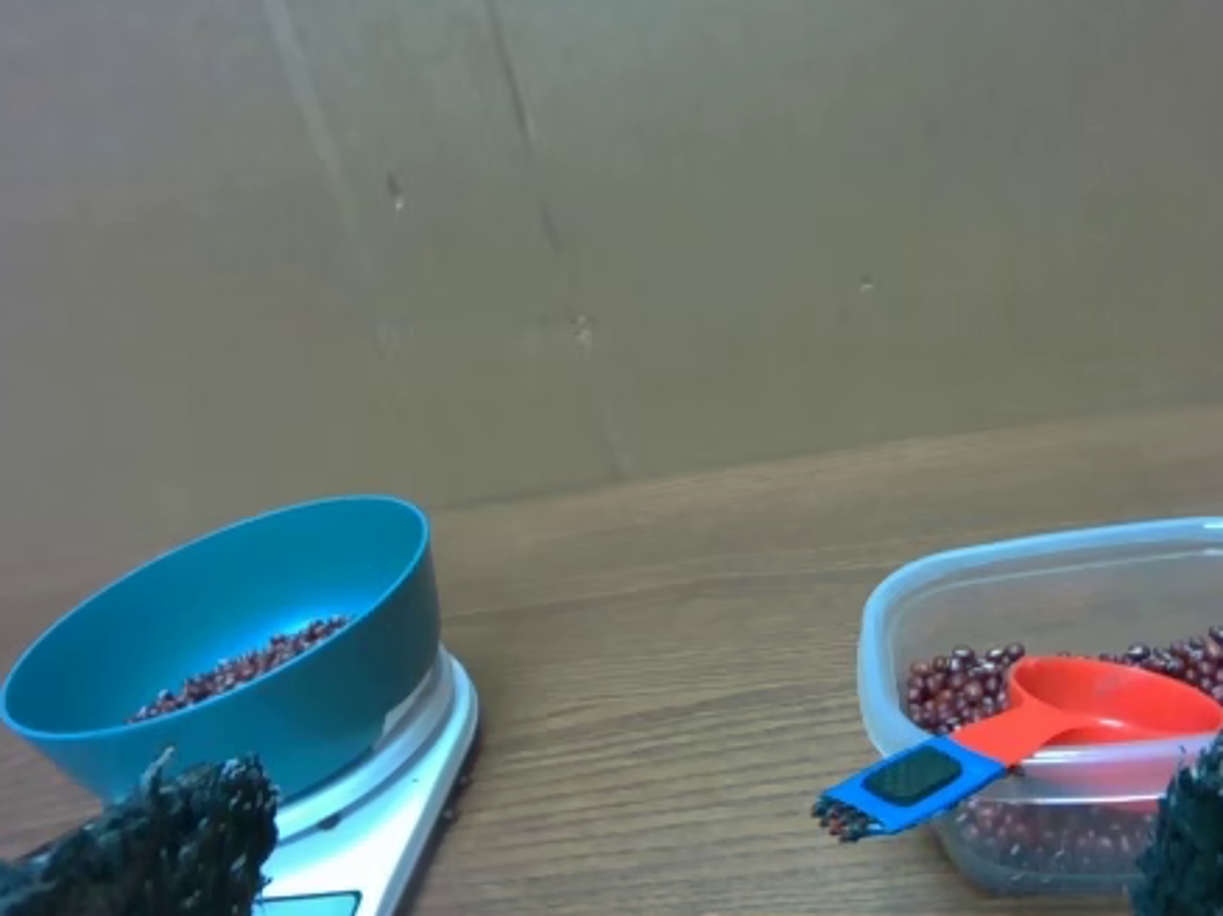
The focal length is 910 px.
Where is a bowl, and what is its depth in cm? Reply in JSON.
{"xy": [325, 557], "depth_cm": 44.5}
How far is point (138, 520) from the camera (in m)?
0.731
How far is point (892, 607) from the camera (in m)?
0.328
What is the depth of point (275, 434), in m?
0.682
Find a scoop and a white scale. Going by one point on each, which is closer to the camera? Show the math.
Scoop: at (1090, 702), depth ≈ 28.2 cm
White scale: at (356, 830), depth ≈ 34.8 cm
Comparison: 28.2 < 34.8
Closer to the camera: scoop
